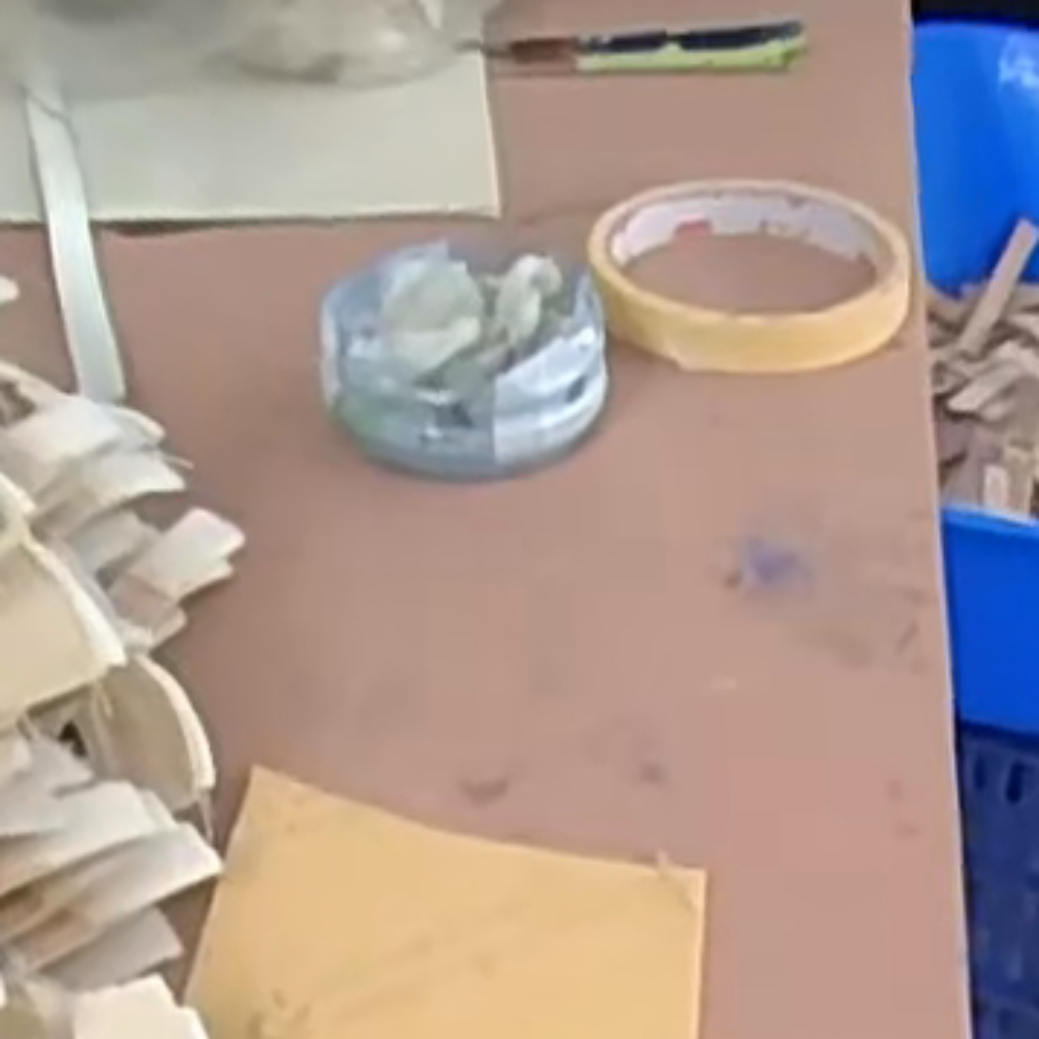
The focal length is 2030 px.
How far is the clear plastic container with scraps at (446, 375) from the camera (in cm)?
51.0
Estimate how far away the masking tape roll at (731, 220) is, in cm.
57.0
